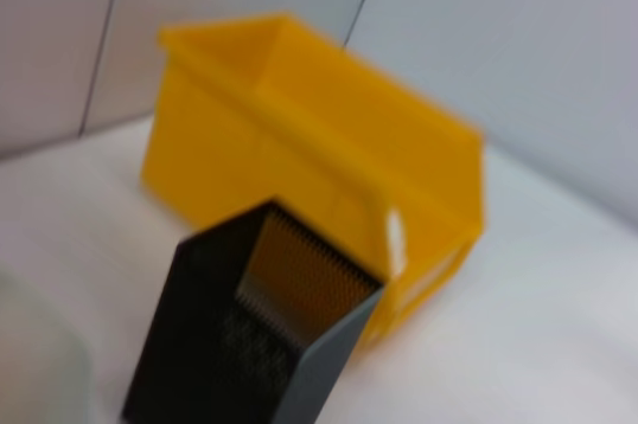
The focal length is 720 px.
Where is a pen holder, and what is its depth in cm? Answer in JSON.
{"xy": [251, 331], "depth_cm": 29.1}
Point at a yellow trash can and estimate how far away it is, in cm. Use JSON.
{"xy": [310, 153], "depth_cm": 41.6}
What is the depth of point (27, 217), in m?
0.46
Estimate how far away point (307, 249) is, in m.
0.35
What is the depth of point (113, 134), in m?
0.57
